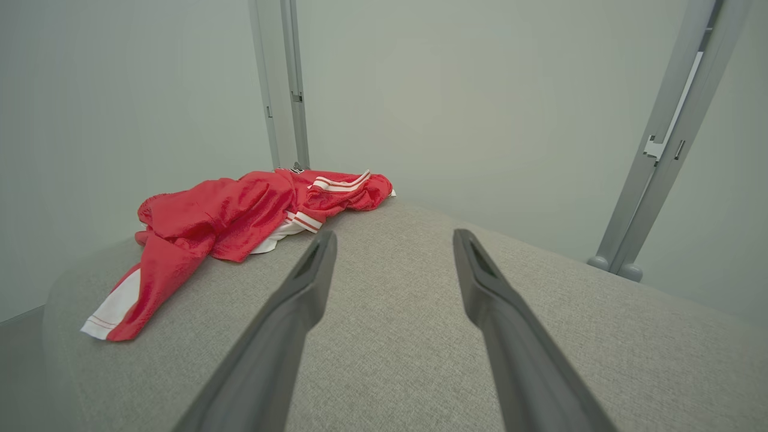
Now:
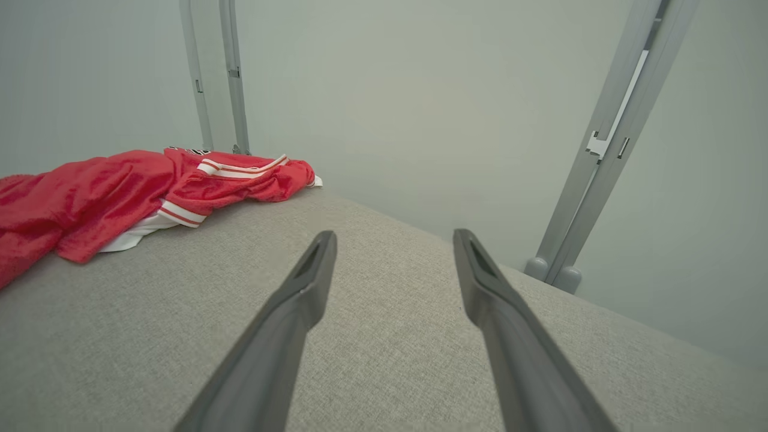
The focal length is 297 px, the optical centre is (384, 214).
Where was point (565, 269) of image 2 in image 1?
[625, 266]
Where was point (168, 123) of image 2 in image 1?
[244, 145]
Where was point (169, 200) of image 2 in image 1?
[300, 211]
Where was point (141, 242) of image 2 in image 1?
[277, 245]
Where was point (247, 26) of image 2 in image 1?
[309, 56]
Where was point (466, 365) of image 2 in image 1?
[571, 334]
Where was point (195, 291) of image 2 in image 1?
[338, 281]
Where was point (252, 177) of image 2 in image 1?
[350, 191]
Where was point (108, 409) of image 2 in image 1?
[310, 364]
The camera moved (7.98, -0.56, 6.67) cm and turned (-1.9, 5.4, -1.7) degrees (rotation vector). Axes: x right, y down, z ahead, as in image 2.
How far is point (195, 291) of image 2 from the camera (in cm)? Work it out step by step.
In image 1: (338, 281)
Lens distortion: small
Corrected for the turn = (338, 281) rotated by (1.9, -5.4, 1.7) degrees = (307, 270)
Parallax in x = 307 - 195 = 112 px
Pixels from centre = 307 - 384 = -77 px
Depth = (focal length × move right - pixels from centre × move ahead) / parallax = (297 × 7.98 - (-77) × 6.67) / 112 = (2370.06 - (-513.59)) / 112 = 2883.65 / 112 = 25.7 cm
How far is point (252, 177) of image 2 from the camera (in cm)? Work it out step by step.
In image 1: (350, 191)
Lens distortion: small
Corrected for the turn = (350, 191) rotated by (1.9, -5.4, 1.7) degrees = (322, 179)
Parallax in x = 322 - 252 = 70 px
Pixels from centre = 322 - 384 = -62 px
Depth = (focal length × move right - pixels from centre × move ahead) / parallax = (297 × 7.98 - (-62) × 6.67) / 70 = (2370.06 - (-413.54)) / 70 = 2783.6 / 70 = 39.8 cm
